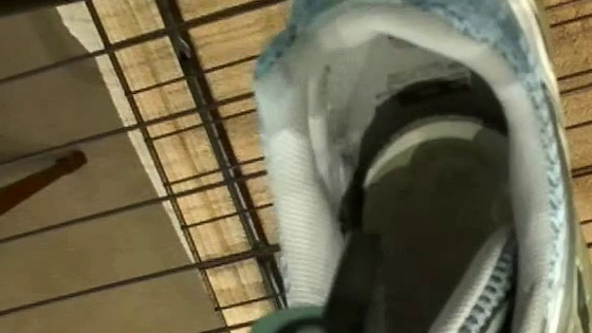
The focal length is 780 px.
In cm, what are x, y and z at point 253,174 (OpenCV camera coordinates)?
(-3.2, 0.7, 62.9)

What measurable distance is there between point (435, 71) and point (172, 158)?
428 mm

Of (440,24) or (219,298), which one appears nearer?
(440,24)

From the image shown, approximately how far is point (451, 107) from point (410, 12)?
7.4 cm

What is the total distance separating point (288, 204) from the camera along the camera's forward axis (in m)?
0.207

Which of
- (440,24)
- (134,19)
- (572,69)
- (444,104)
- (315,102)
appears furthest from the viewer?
(134,19)

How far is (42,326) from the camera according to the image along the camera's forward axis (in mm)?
1705

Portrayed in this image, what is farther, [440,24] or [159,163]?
[159,163]

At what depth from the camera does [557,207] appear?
191mm

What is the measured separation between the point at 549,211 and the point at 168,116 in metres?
0.472

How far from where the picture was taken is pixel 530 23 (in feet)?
0.738

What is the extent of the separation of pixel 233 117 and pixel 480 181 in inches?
16.16

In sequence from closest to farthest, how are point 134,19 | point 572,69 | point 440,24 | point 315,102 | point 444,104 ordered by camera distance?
point 440,24, point 315,102, point 444,104, point 572,69, point 134,19

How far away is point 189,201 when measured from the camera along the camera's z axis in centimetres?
65.4

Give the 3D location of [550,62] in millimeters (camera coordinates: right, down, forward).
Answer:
(80, -33, 237)

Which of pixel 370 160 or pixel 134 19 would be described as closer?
pixel 370 160

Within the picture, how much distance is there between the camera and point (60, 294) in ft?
5.464

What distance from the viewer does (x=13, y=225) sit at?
5.479 ft

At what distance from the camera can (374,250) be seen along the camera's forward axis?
146mm

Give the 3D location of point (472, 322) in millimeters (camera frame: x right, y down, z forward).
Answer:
(42, 38, 182)

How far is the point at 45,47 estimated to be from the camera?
149.1cm

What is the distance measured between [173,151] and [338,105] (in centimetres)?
43.0

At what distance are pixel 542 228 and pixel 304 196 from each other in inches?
2.46
